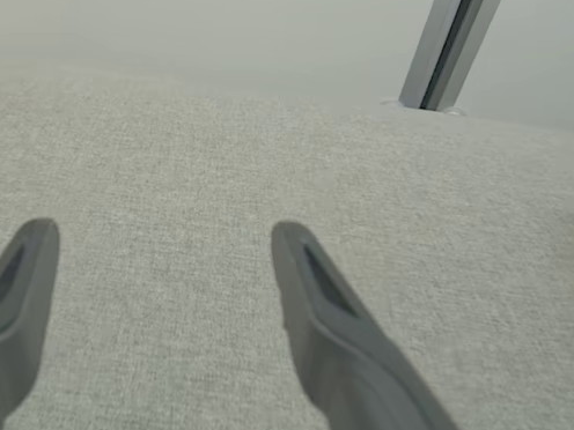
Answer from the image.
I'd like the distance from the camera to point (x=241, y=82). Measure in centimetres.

69.6

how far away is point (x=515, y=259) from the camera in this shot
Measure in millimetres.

268

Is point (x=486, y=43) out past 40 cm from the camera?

yes

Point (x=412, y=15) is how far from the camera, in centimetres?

66.0

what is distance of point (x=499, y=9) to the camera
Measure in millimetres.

669

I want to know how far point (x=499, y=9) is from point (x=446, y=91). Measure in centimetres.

10.7

